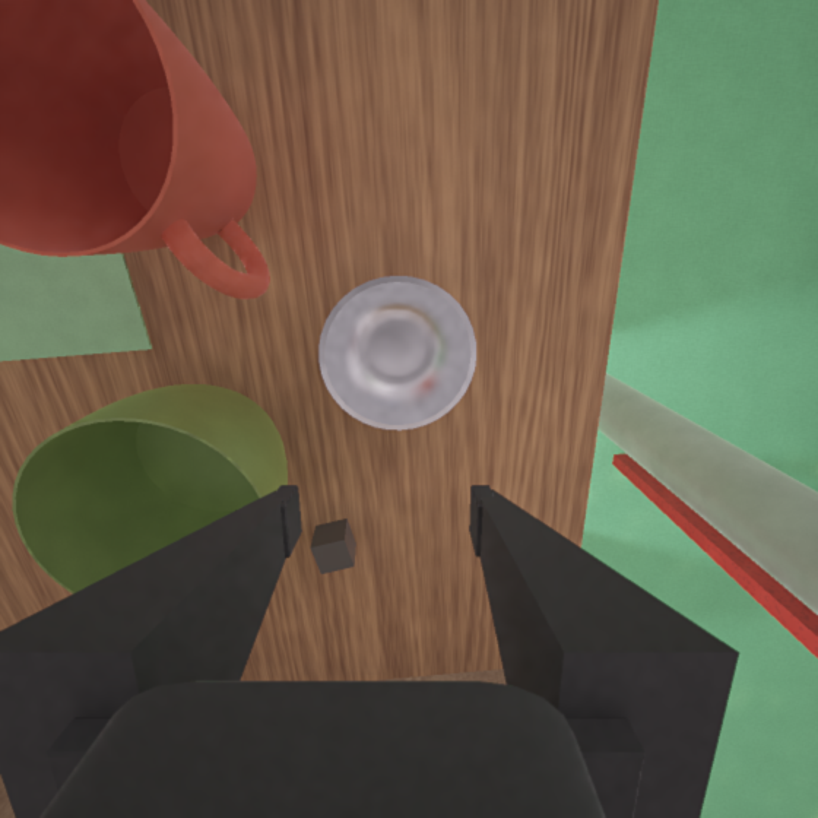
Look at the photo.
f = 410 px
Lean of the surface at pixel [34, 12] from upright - 3 deg
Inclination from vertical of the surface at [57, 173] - 5 deg
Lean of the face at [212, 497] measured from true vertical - 90 deg
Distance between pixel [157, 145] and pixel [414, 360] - 6.5 inches
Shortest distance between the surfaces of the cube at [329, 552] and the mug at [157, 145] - 6.3 inches
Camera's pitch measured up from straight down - 22 deg
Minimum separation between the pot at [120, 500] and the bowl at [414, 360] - 1.5 inches
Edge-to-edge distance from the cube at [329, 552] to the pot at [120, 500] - 1.4 inches
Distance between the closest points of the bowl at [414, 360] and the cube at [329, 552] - 3.3 inches
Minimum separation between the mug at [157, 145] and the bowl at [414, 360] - 1.3 inches
